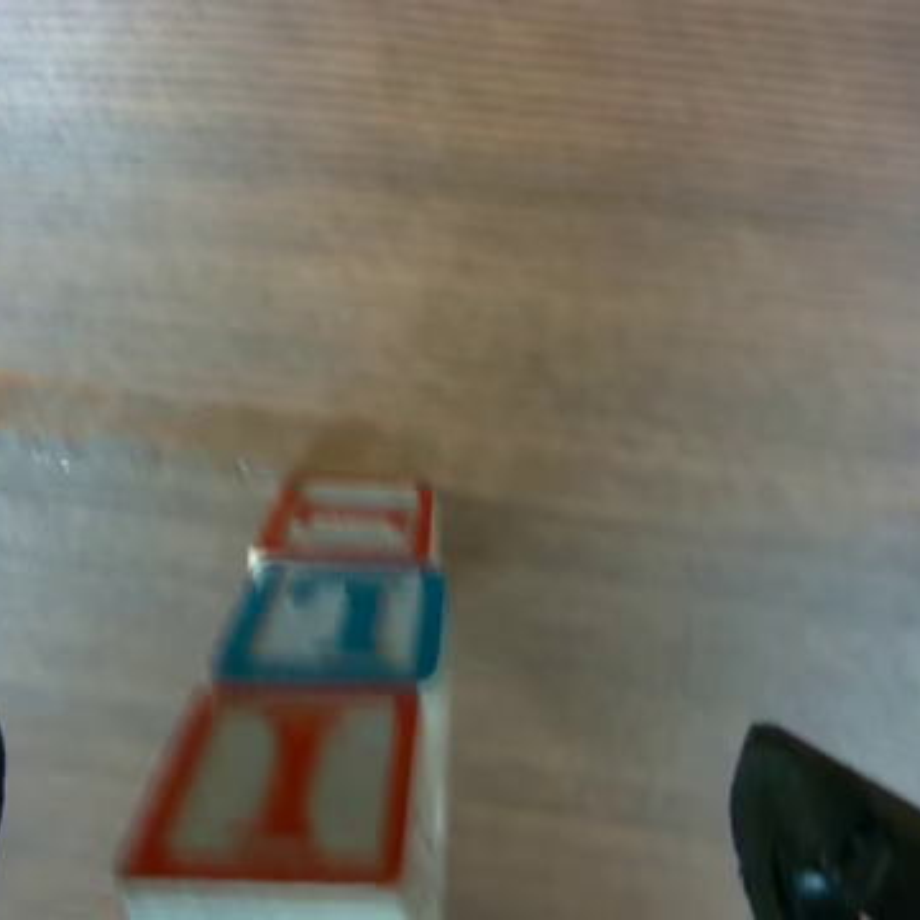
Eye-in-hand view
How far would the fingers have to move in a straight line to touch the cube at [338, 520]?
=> 57 millimeters away.
